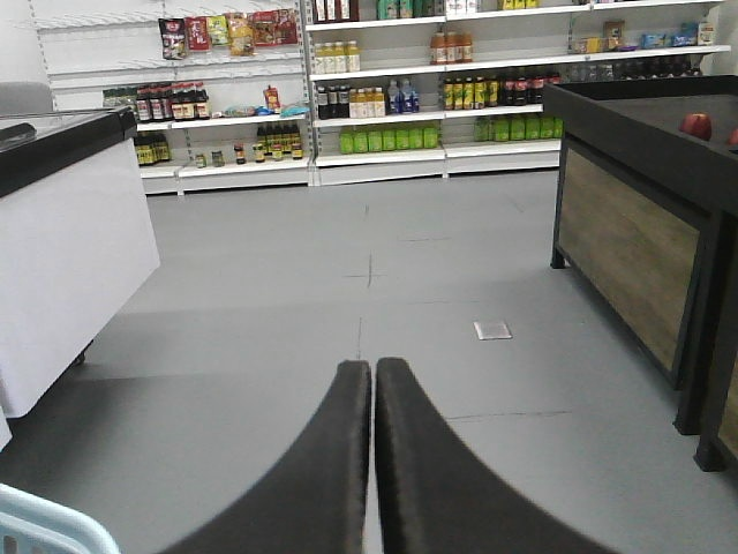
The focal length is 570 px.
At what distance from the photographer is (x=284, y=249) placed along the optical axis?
113.09 inches

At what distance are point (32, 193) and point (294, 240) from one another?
5.821 feet

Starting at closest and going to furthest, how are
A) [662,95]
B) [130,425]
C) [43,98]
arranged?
[130,425]
[662,95]
[43,98]

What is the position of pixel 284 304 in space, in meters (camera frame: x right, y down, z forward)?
(-0.332, 0.186, 2.306)

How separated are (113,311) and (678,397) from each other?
1588 mm

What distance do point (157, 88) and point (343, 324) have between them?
2651 mm

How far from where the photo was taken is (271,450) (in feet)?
4.985

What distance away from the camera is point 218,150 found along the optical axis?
419.4 cm

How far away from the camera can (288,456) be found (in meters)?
0.079

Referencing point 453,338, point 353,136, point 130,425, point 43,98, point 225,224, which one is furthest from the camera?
point 353,136

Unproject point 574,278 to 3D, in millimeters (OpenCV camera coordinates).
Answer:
(856, 84, 2342)

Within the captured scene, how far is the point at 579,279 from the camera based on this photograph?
7.641 feet

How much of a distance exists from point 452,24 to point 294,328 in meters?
2.719

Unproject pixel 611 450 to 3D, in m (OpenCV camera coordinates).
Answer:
(0.615, 0.482, 1.435)

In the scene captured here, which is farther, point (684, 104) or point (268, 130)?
point (268, 130)

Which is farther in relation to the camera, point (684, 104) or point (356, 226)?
point (356, 226)

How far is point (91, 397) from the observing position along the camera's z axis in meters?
1.806

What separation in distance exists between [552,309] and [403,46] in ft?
8.343

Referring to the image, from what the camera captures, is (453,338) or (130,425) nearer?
(130,425)

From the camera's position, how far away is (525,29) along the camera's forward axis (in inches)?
154.29

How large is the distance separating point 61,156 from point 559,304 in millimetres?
1698

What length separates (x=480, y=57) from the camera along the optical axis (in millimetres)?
3994

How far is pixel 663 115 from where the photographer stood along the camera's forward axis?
73.22 inches
